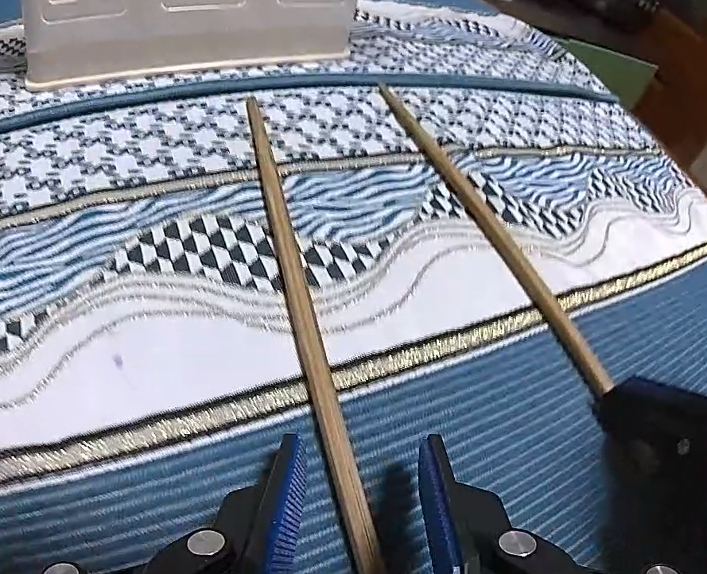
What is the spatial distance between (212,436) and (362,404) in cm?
4.5

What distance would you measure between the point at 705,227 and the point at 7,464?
1.339 feet

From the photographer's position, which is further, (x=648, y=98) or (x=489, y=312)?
(x=648, y=98)

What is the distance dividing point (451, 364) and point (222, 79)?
0.181 meters

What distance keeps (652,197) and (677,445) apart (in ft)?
0.704

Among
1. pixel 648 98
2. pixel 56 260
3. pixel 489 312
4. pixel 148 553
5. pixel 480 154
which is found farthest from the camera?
pixel 648 98

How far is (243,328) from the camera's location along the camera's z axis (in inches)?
5.88

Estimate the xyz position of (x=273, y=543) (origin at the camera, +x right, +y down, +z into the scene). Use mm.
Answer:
(-15, 46, 79)

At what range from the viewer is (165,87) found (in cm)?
21.7

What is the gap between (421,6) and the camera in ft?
1.332

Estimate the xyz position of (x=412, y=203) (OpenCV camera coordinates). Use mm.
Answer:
(25, -36, 208)

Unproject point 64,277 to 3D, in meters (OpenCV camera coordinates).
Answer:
(-0.097, -0.005, 0.144)

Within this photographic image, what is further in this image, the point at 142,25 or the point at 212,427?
the point at 142,25

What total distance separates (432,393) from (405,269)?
1.99 inches

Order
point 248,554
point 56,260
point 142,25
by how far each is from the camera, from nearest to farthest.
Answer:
point 248,554 < point 56,260 < point 142,25

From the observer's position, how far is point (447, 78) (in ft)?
0.966

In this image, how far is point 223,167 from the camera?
0.640 ft

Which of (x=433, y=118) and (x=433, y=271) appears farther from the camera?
(x=433, y=118)

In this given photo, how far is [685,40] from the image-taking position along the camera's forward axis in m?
0.890

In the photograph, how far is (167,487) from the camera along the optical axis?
0.113 meters

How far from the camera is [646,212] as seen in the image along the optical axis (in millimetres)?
270

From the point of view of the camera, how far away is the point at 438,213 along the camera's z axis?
20.9 centimetres

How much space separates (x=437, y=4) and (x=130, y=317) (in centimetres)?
43.7
